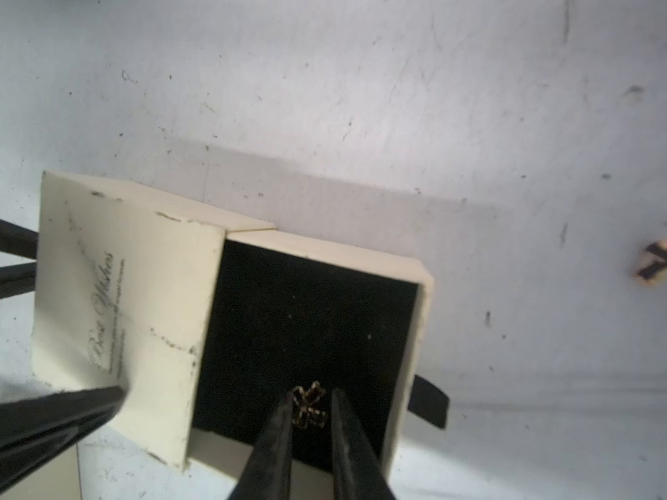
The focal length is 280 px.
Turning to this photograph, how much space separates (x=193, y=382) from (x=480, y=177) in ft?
0.358

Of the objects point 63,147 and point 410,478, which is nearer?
point 410,478

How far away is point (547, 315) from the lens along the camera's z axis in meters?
0.093

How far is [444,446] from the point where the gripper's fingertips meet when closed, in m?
0.050

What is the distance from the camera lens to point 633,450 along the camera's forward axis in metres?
0.091

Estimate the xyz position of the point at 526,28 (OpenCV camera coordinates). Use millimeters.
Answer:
(57, -61, 88)

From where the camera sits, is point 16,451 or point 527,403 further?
point 527,403

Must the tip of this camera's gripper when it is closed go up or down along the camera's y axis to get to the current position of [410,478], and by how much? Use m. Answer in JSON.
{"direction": "down", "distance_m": 0.029}

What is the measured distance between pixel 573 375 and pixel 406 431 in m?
0.056

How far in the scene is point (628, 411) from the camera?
0.091 metres

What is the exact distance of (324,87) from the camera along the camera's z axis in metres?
0.102

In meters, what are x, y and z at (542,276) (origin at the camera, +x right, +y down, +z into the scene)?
(0.064, 0.008, 0.093)

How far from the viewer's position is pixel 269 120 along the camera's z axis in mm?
107

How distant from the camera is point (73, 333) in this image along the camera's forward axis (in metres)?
0.095

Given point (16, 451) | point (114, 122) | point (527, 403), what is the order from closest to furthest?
point (16, 451) < point (527, 403) < point (114, 122)

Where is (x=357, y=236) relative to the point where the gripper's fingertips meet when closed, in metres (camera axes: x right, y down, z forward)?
(0.016, -0.055, 0.009)

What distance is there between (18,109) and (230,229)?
16.9cm

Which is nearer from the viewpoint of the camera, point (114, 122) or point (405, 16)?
point (405, 16)

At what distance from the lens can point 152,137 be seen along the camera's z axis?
0.120 m

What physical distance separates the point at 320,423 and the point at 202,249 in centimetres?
6.6

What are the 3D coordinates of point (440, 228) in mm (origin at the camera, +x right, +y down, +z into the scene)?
(35, -7, 98)

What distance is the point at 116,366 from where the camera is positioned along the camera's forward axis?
9.2 cm

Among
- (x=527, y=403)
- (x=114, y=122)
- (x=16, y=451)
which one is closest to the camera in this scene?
(x=16, y=451)

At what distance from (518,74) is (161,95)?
0.135 metres

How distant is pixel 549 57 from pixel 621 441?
109 mm

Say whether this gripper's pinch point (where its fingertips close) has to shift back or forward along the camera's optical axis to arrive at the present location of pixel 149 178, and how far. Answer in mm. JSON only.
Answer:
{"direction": "forward", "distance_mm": 27}

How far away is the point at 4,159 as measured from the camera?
0.473 ft
